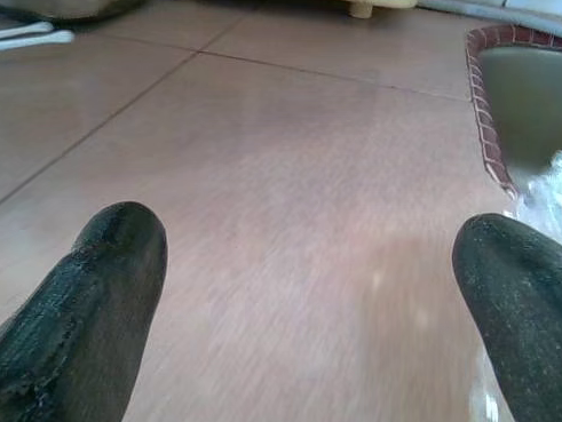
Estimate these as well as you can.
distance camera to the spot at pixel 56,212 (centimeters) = 18
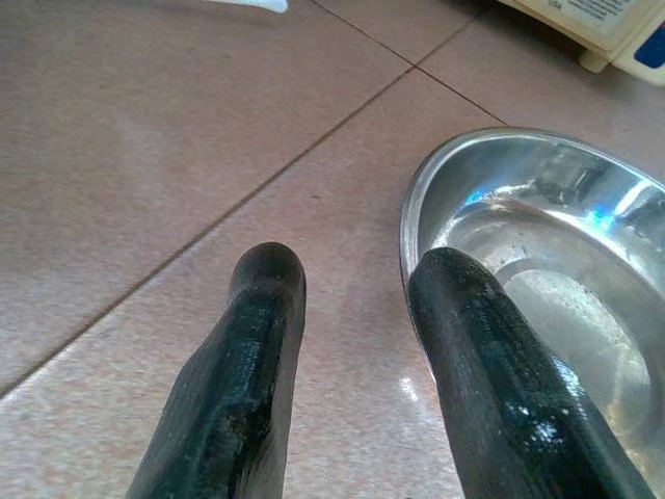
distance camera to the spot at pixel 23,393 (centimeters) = 10
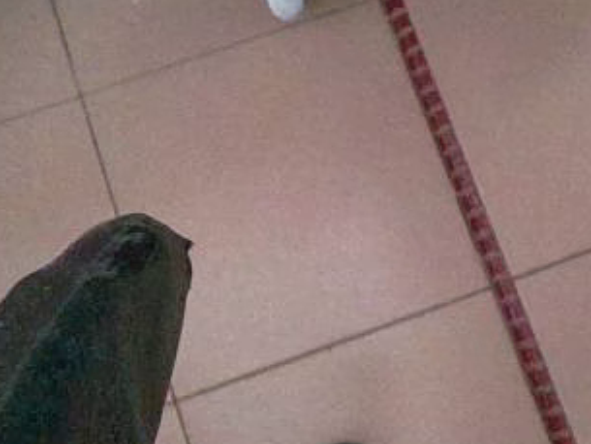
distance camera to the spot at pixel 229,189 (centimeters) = 73
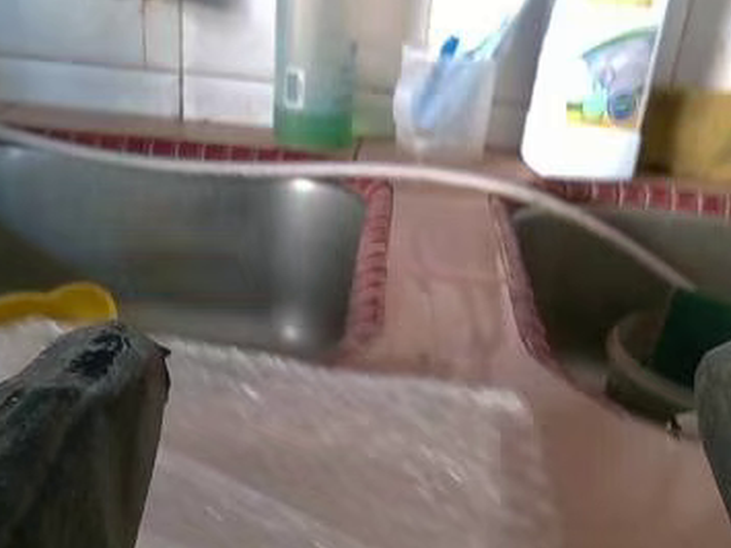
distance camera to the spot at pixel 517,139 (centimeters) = 64
